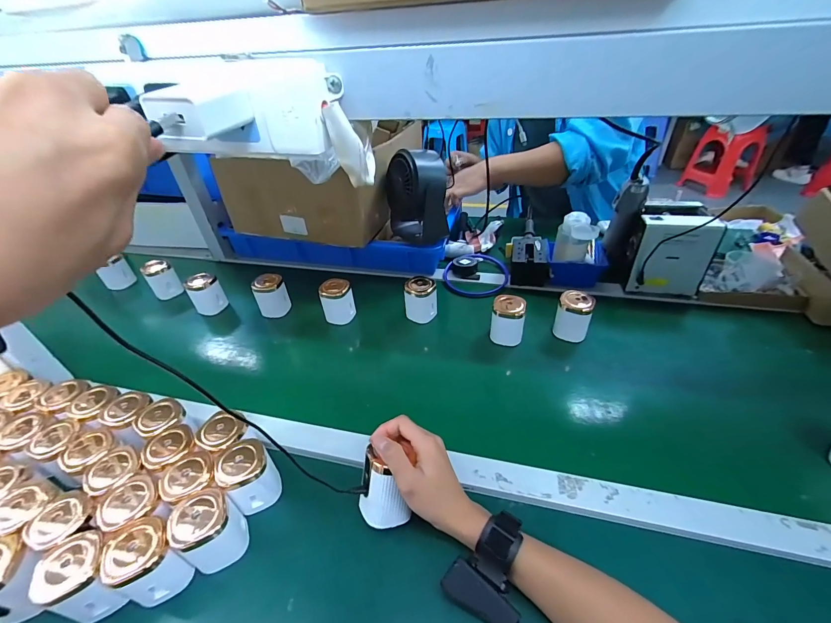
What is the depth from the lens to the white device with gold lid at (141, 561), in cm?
36.4
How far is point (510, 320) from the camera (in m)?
0.602
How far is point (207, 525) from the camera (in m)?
0.361
